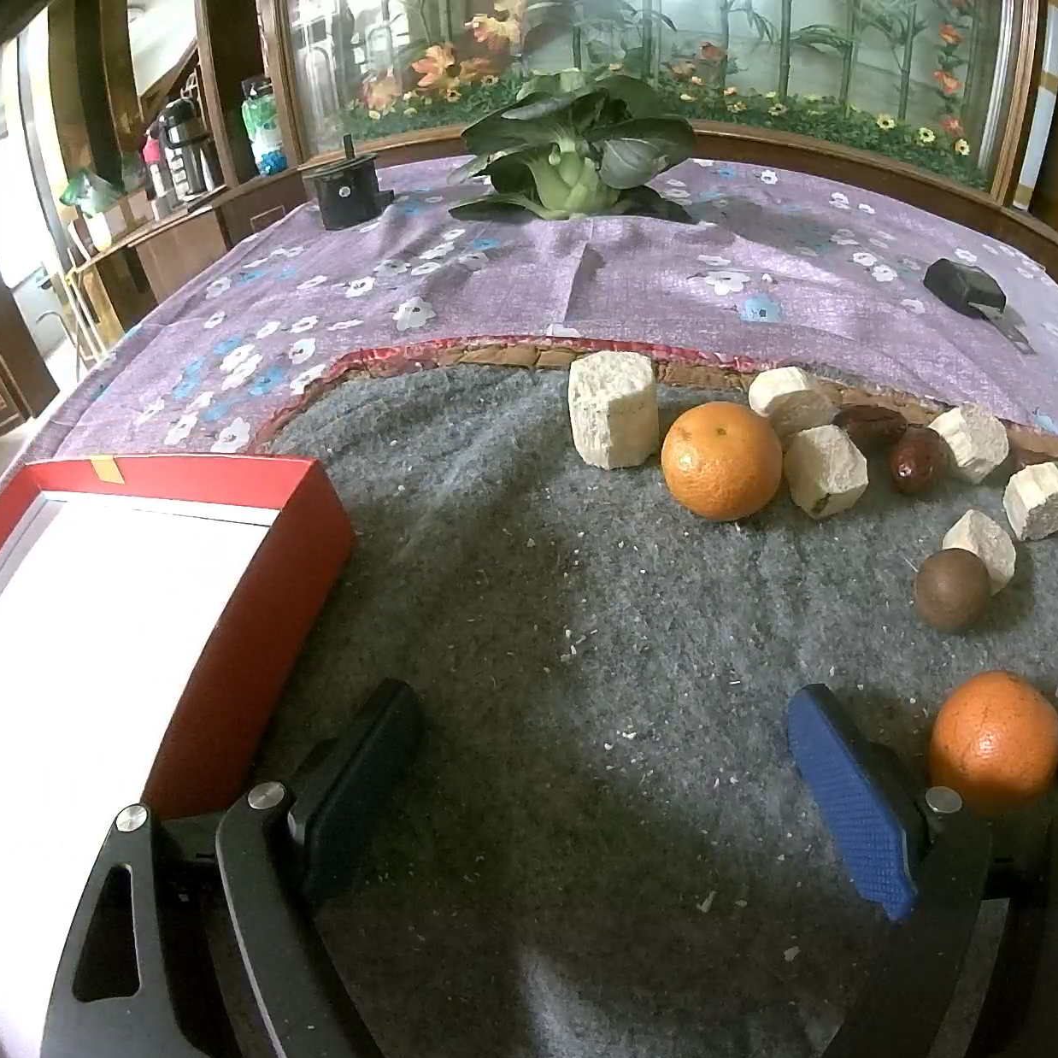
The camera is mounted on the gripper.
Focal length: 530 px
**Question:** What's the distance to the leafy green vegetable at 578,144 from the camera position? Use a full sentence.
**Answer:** The range from the camera to the leafy green vegetable at 578,144 is 262 mm.

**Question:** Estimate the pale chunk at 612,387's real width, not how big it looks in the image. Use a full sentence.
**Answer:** The width across the pale chunk at 612,387 works out to 25 mm.

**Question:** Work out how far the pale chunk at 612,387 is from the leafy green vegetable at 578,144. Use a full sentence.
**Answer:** As the crow flies, the pale chunk at 612,387 to the leafy green vegetable at 578,144 is 248 mm.

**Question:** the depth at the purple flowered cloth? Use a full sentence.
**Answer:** By my estimate, the purple flowered cloth is 245 mm from the camera.

